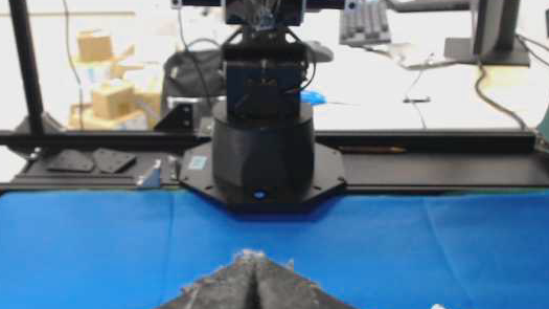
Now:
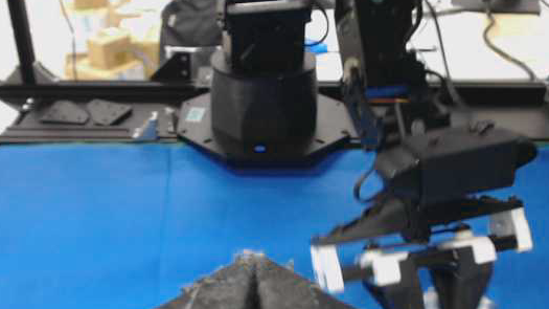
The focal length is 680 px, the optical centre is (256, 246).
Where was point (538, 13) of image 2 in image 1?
[527, 64]
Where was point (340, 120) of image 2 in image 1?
[336, 168]
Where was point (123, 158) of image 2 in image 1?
[128, 205]
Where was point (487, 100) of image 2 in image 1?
[479, 148]
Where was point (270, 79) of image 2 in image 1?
[269, 128]
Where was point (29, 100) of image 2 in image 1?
[37, 149]
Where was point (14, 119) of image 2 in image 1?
[22, 168]
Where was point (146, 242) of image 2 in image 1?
[150, 285]
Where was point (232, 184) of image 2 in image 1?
[233, 229]
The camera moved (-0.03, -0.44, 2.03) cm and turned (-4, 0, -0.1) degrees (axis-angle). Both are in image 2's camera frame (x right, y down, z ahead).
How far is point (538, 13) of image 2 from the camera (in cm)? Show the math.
Same point in image 1: (527, 64)
Lens distortion: small
Corrected for the turn = (527, 64) rotated by (4, 0, 0.1) degrees = (533, 13)
Disparity in x = 533 - 538 = -5 px, too small to triangulate
Depth by eye ≈ 134.5 cm
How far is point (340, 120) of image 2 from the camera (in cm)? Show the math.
Same point in image 1: (336, 168)
Lens distortion: small
Corrected for the turn = (336, 168) rotated by (4, 0, 0.1) degrees = (337, 120)
Disparity in x = 337 - 340 = -3 px, too small to triangulate
Depth by eye ≈ 80.1 cm
